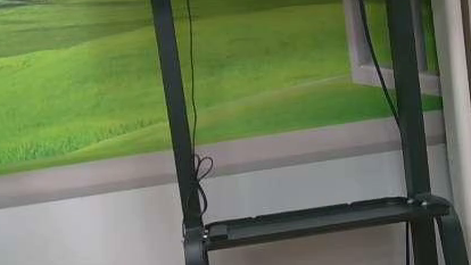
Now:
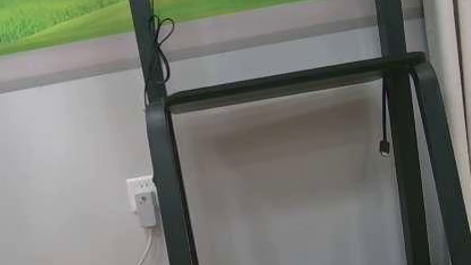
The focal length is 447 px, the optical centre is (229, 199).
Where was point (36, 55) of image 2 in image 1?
[80, 168]
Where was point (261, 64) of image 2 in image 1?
[290, 183]
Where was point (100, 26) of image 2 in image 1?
[141, 144]
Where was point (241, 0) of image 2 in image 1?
[274, 124]
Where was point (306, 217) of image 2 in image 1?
out of view
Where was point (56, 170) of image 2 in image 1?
out of view
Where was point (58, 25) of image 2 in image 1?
[102, 142]
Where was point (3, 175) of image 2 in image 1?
out of view
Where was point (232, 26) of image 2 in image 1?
[264, 148]
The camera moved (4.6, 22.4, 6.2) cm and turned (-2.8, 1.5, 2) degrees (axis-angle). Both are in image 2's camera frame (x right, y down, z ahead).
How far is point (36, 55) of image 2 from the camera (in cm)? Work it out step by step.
Same point in image 1: (80, 168)
Lens distortion: small
Corrected for the turn = (80, 168) rotated by (2.8, -1.5, -2) degrees = (65, 151)
Disparity in y = 151 - 55 = 96 px
Pixels from centre = 151 - 199 = -48 px
Depth = (focal length * move down - pixels from centre * move ahead) / disparity = (447 * 22.4 - (-48) * 6.2) / 96 = (10012.8 - (-297.6)) / 96 = 10310.4 / 96 = 107.4 cm
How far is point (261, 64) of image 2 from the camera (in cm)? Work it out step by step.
Same point in image 1: (290, 183)
Lens distortion: small
Corrected for the turn = (290, 183) rotated by (2.8, -1.5, -2) degrees = (277, 159)
Disparity in y = 159 - 64 = 95 px
Pixels from centre = 159 - 199 = -40 px
Depth = (focal length * move down - pixels from centre * move ahead) / disparity = (447 * 22.4 - (-40) * 6.2) / 95 = (10012.8 - (-248)) / 95 = 10260.8 / 95 = 108.0 cm
